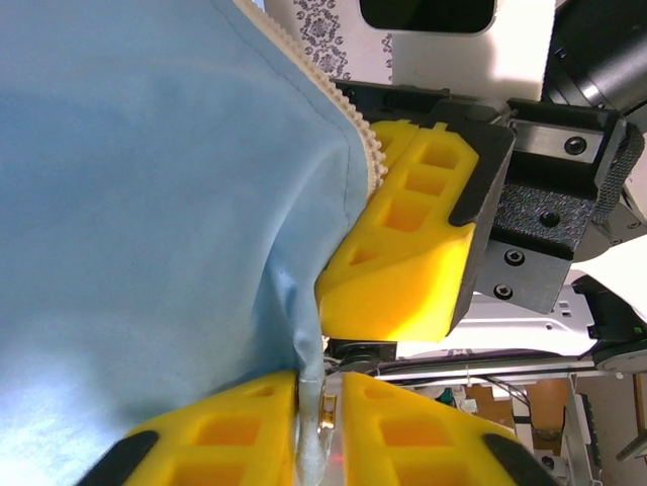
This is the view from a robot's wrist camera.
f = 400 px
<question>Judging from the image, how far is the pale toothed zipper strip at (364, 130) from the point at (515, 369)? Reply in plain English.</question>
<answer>The estimated distance from the point at (515, 369) to the pale toothed zipper strip at (364, 130) is 656 millimetres.</answer>
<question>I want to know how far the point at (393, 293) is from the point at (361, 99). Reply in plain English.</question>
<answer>The real-world distance between the point at (393, 293) and the point at (361, 99) is approximately 83 millimetres.</answer>
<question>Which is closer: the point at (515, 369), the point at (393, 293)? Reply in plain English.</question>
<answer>Looking at the point at (515, 369) and the point at (393, 293), the camera sits closer to the point at (393, 293).</answer>
